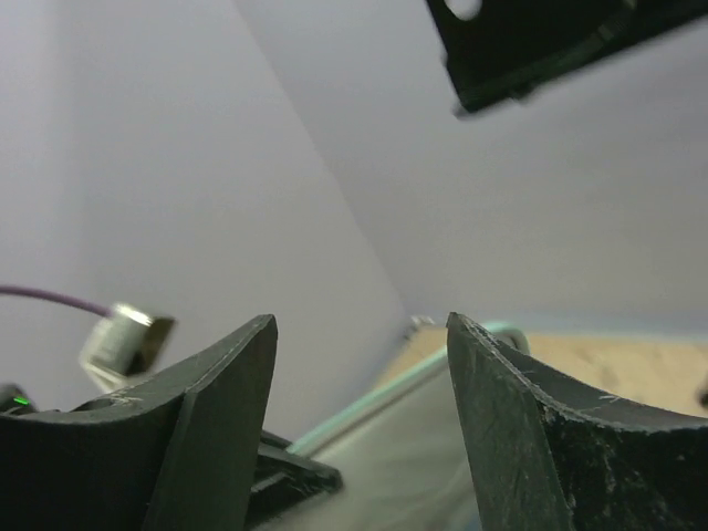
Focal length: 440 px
Checking the surface at (633, 214) against the surface at (514, 211), the farther from the camera turns out to be the surface at (514, 211).
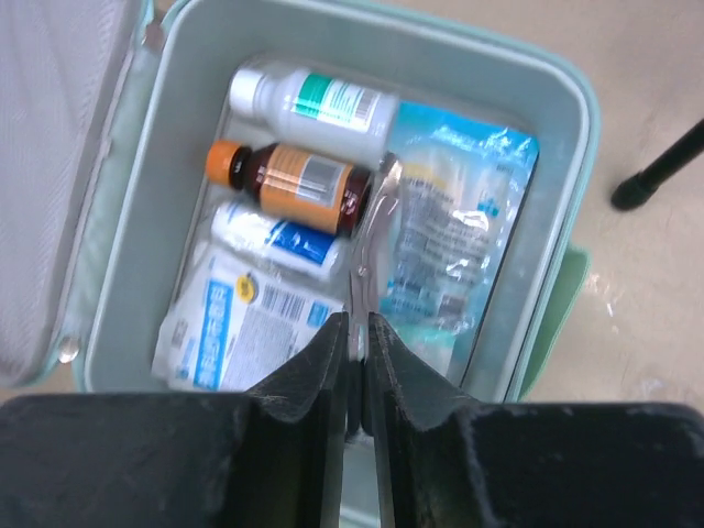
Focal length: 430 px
Checking the surface at (481, 201) against the surface at (557, 107), the farther from the camera turns out to be the surface at (481, 201).
